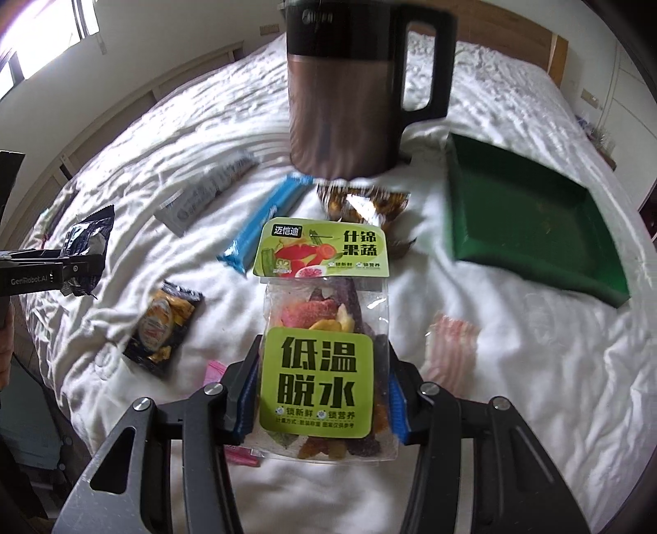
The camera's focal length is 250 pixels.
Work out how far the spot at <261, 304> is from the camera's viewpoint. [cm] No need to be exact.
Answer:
20
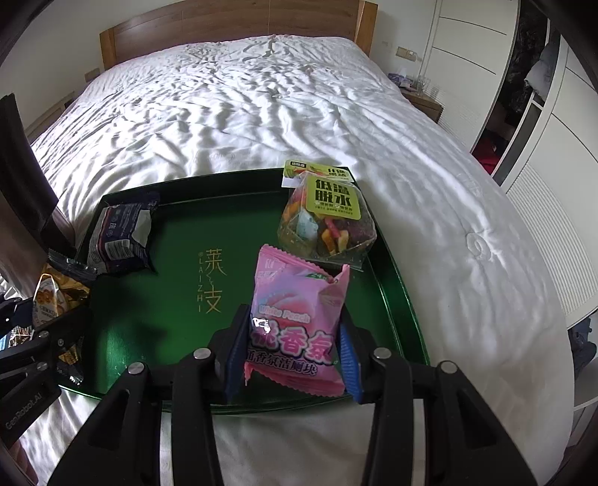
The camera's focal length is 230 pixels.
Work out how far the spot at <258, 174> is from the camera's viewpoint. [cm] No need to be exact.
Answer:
23
